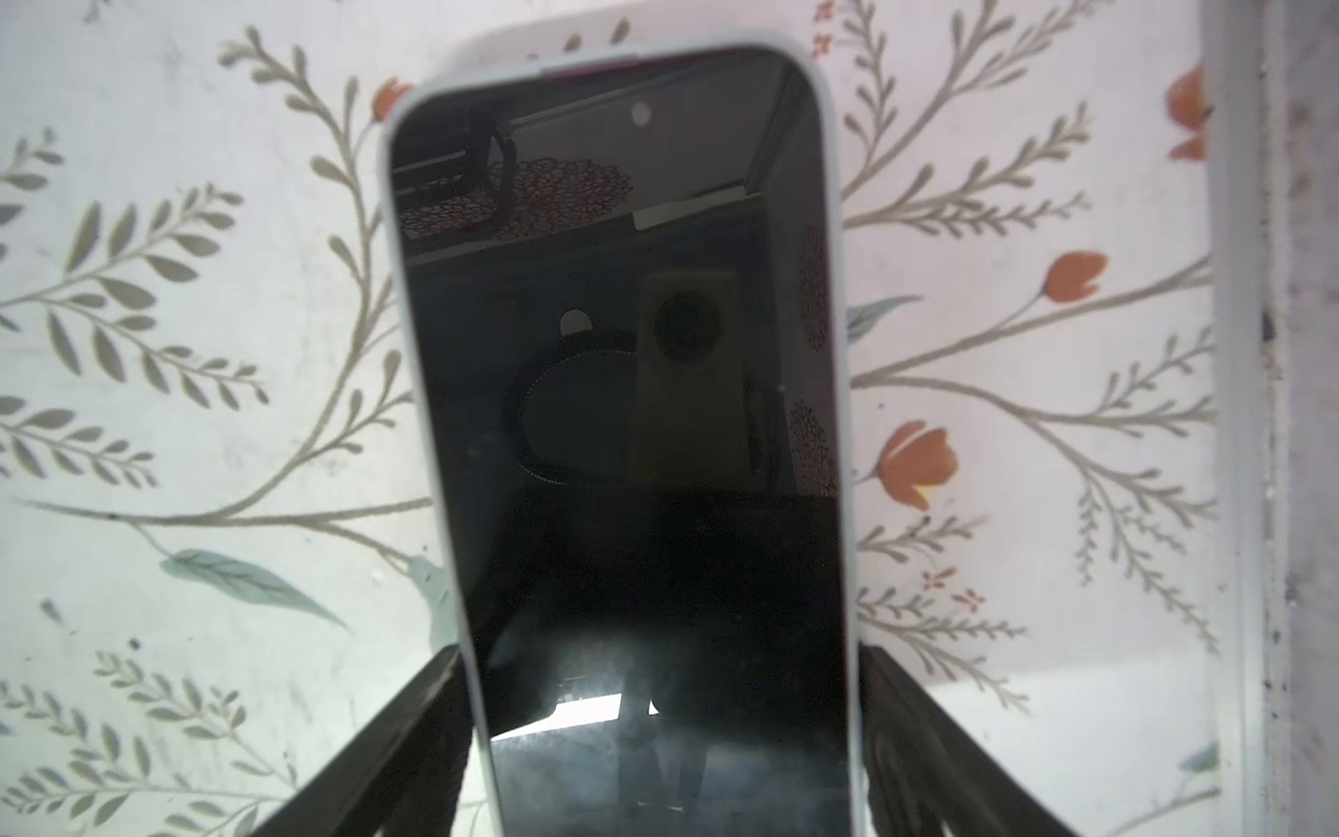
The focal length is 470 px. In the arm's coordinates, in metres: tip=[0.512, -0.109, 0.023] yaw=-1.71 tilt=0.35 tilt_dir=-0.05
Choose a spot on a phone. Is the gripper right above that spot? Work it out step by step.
Phone: pixel (623, 363)
Spot straight below the gripper: (661, 674)
Offset right in the image ≈ -0.006 m
Offset up in the image ≈ 0.059 m
Image right, in the arm's axes = (cos(yaw), sin(yaw)) = (cos(-1.71), sin(-1.71)) = (-0.139, -0.990)
Image up, in the arm's axes = (-sin(yaw), cos(yaw)) = (0.990, -0.139)
Move = offset right × image right + offset up × image up = -0.006 × (-0.139, -0.990) + 0.059 × (0.990, -0.139) = (0.059, -0.002) m
Target = tip + move = (0.512, -0.109) + (0.059, -0.002) = (0.571, -0.111) m
Distance to move = √(0.059² + (-0.002)²) = 0.059 m
Lined up (within 0.02 m)? 0.059 ≥ 0.02, so no
